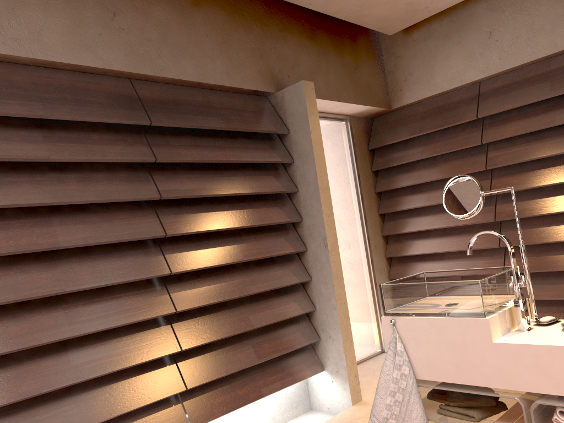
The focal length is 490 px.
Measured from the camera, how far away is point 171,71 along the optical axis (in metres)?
2.67

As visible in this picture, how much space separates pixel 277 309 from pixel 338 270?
449 millimetres

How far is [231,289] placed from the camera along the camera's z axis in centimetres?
267

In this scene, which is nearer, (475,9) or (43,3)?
(43,3)

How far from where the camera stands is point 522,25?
11.0 feet

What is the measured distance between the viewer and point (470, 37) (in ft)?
11.9

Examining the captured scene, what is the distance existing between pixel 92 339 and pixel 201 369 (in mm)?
580

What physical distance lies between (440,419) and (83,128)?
6.46 ft

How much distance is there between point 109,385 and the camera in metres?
2.19

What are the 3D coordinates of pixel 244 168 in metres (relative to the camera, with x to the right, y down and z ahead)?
(-0.22, -0.26, 2.95)

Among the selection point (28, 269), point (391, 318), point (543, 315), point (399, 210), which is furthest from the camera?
point (399, 210)

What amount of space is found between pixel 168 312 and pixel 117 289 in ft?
0.87

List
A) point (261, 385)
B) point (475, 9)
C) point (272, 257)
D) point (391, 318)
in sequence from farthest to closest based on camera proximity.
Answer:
point (475, 9) → point (272, 257) → point (261, 385) → point (391, 318)

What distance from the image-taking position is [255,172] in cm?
298

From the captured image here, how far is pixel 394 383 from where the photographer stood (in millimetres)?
1803

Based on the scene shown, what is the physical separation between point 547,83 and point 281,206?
6.43 feet

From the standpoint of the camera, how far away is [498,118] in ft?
11.6

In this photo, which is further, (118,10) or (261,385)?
(261,385)

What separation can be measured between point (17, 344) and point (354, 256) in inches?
103

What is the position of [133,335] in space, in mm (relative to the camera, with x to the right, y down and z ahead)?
(-701, 582, 2297)

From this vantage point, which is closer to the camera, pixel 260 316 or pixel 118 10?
pixel 118 10

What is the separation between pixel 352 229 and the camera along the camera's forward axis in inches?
158

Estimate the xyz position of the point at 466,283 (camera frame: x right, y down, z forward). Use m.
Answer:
(0.62, 0.24, 1.65)
